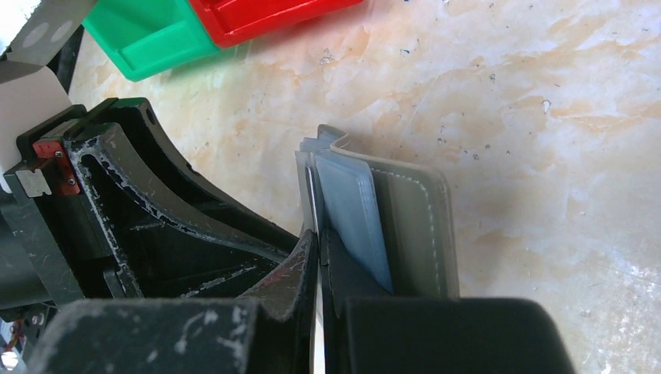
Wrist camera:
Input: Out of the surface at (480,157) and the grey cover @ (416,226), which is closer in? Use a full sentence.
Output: Weighing the surface at (480,157) against the grey cover @ (416,226) for camera distance, the nearer is the grey cover @ (416,226).
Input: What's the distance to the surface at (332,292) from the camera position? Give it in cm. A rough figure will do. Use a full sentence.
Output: Looking through the camera, the surface at (332,292) is about 8 centimetres away.
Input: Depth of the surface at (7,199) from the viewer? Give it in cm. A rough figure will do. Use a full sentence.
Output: The range from the camera to the surface at (7,199) is 11 centimetres.
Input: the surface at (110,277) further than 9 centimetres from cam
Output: yes
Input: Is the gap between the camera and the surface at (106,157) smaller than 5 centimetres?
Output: no
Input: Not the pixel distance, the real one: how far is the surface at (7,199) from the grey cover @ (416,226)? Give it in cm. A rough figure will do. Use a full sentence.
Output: A string stretched from the surface at (7,199) to the grey cover @ (416,226) would measure 13 centimetres.
